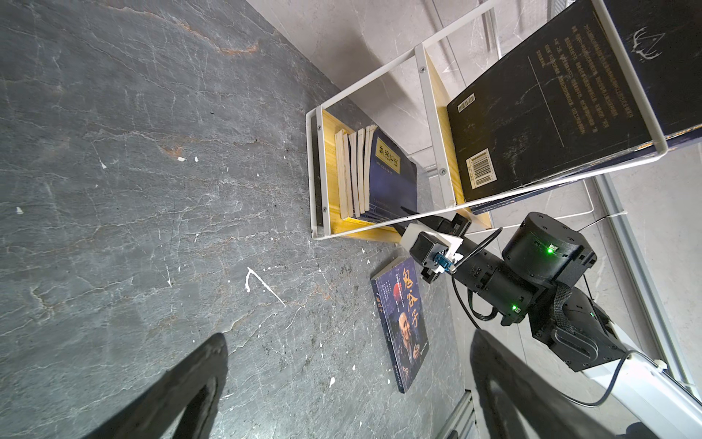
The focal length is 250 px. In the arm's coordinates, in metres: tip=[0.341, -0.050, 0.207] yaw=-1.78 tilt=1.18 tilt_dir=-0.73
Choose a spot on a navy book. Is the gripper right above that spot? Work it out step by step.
Navy book: at (396, 285)
Where the gripper would land: (163, 347)
Error right in the image ≈ 0.390 m
Error up in the image ≈ 0.099 m
Image right, in the arm's axes = (cos(yaw), sin(yaw)) = (cos(-1.78), sin(-1.78)) = (-0.208, -0.978)
Image up, in the arm's axes = (-sin(yaw), cos(yaw)) = (0.978, -0.208)
Move = error right × image right + error up × image up = 0.390 × (-0.208, -0.978) + 0.099 × (0.978, -0.208) = (0.016, -0.402) m
Goal = tip + move = (0.341, -0.050) + (0.016, -0.402) = (0.357, -0.452) m
Length of the move = √(0.016² + (-0.402)²) = 0.402 m
Lined up (within 0.02 m)? 0.402 ≥ 0.02, so no
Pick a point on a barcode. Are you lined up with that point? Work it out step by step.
Barcode: at (481, 171)
Where the gripper would land: (163, 347)
Error right in the image ≈ 0.208 m
Error up in the image ≈ 0.171 m
Image right, in the arm's axes = (cos(yaw), sin(yaw)) = (cos(-1.78), sin(-1.78)) = (-0.208, -0.978)
Image up, in the arm's axes = (-sin(yaw), cos(yaw)) = (0.978, -0.208)
Move = error right × image right + error up × image up = 0.208 × (-0.208, -0.978) + 0.171 × (0.978, -0.208) = (0.124, -0.239) m
Goal = tip + move = (0.341, -0.050) + (0.124, -0.239) = (0.465, -0.289) m
Length of the move = √(0.124² + (-0.239)²) = 0.269 m
Lined up (within 0.02 m)? 0.269 ≥ 0.02, so no
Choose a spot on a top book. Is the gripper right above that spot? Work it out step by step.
Top book: at (547, 119)
Where the gripper would land: (163, 347)
Error right in the image ≈ 0.186 m
Error up in the image ≈ 0.187 m
Image right, in the arm's axes = (cos(yaw), sin(yaw)) = (cos(-1.78), sin(-1.78)) = (-0.208, -0.978)
Image up, in the arm's axes = (-sin(yaw), cos(yaw)) = (0.978, -0.208)
Move = error right × image right + error up × image up = 0.186 × (-0.208, -0.978) + 0.187 × (0.978, -0.208) = (0.144, -0.221) m
Goal = tip + move = (0.341, -0.050) + (0.144, -0.221) = (0.485, -0.271) m
Length of the move = √(0.144² + (-0.221)²) = 0.264 m
Lined up (within 0.02 m)? 0.264 ≥ 0.02, so no
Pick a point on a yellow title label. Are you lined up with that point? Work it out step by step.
Yellow title label: at (386, 154)
Where the gripper would land: (163, 347)
Error right in the image ≈ 0.220 m
Error up in the image ≈ 0.269 m
Image right, in the arm's axes = (cos(yaw), sin(yaw)) = (cos(-1.78), sin(-1.78)) = (-0.208, -0.978)
Image up, in the arm's axes = (-sin(yaw), cos(yaw)) = (0.978, -0.208)
Move = error right × image right + error up × image up = 0.220 × (-0.208, -0.978) + 0.269 × (0.978, -0.208) = (0.217, -0.271) m
Goal = tip + move = (0.341, -0.050) + (0.217, -0.271) = (0.558, -0.321) m
Length of the move = √(0.217² + (-0.271)²) = 0.347 m
Lined up (within 0.02 m)? 0.347 ≥ 0.02, so no
